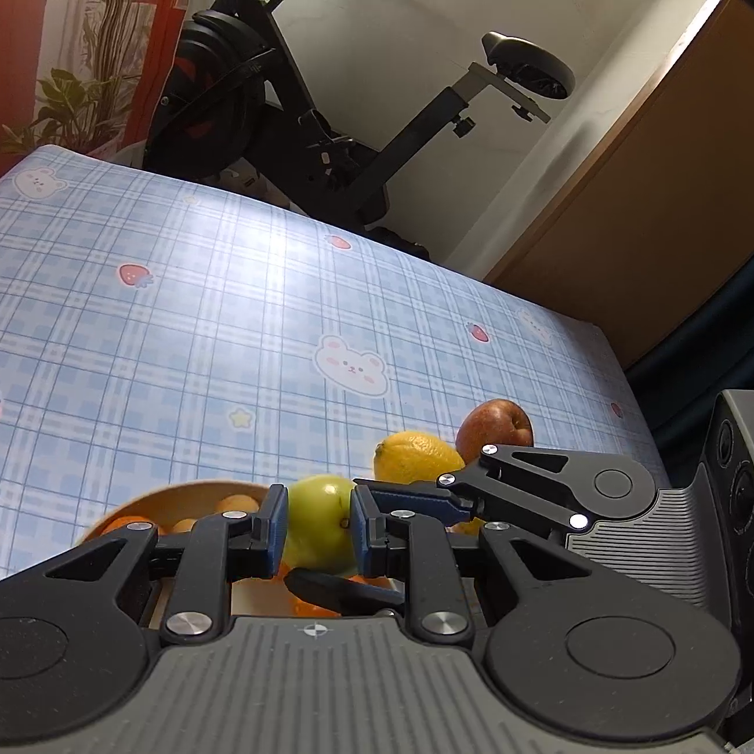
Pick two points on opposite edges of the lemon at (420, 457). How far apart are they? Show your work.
Actual size ≈ 5.7 cm
Edges: (373, 457), (460, 457)
Apparent size = 460 − 373 = 87 px
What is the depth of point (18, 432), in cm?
21.4
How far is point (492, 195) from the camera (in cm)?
109.4
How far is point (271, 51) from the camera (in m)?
0.766
